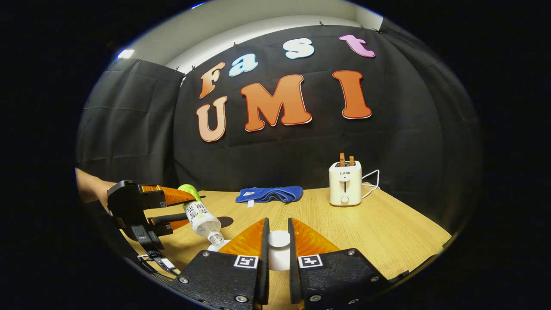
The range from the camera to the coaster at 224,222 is 18 inches.
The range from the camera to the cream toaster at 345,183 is 17 inches.
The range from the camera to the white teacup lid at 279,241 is 4 inches.
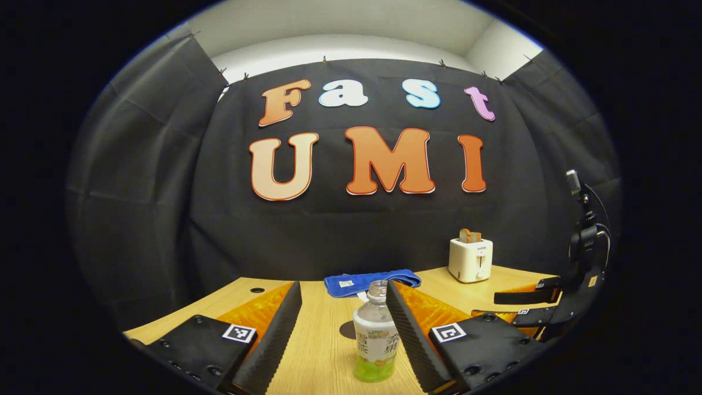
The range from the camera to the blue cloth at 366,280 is 24 inches.
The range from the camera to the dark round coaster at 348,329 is 13 inches.
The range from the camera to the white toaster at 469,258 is 20 inches.
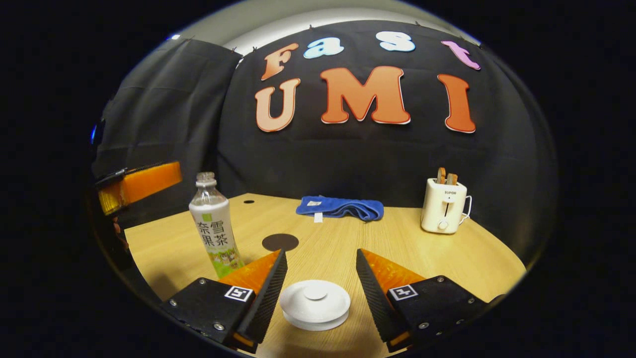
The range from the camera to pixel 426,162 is 21 inches.
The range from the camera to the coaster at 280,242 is 15 inches.
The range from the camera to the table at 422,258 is 11 inches.
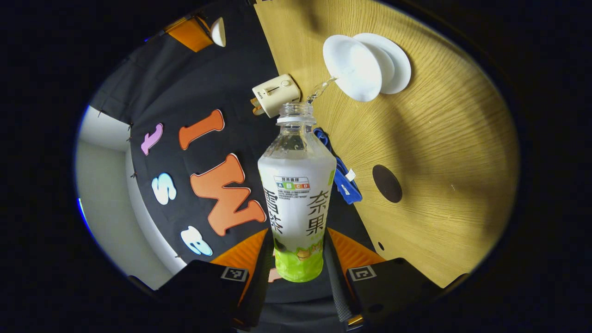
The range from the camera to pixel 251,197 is 25 inches.
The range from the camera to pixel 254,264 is 3 inches.
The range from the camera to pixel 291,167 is 3 inches.
